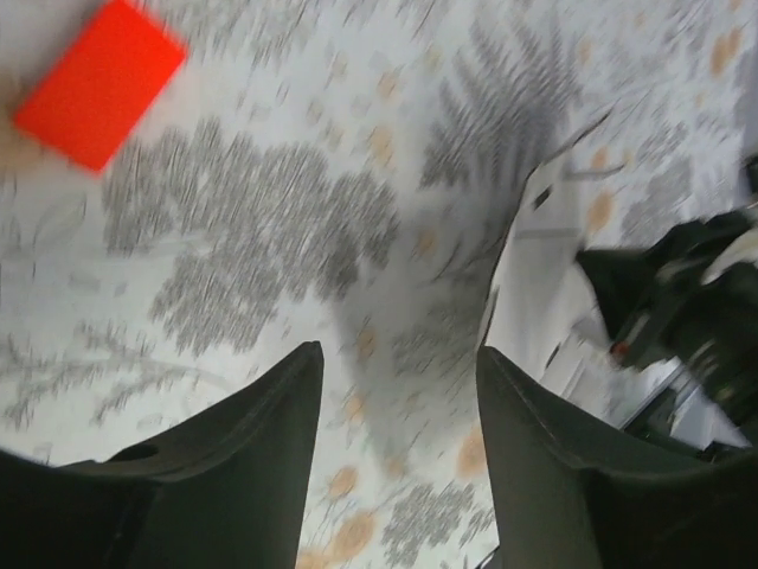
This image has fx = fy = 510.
Laterally, the red block lies away from the gripper tips by 3.6 inches to the left.
Along where the gripper points, the separation between its tips and the red block is 2.1 inches.
